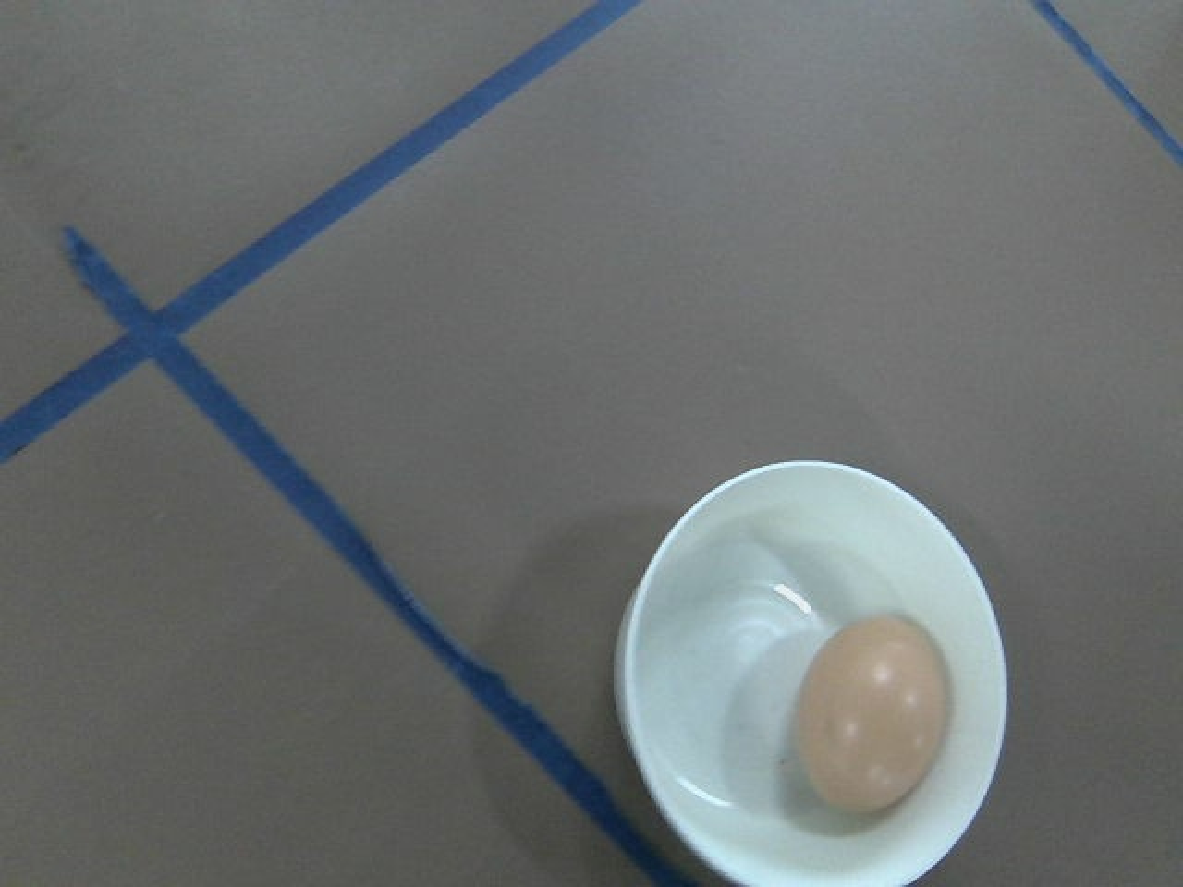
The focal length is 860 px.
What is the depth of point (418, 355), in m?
0.28
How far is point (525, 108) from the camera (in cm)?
31.1
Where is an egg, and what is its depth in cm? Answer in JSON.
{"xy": [873, 703], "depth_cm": 26.3}
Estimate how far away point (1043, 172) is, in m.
0.38
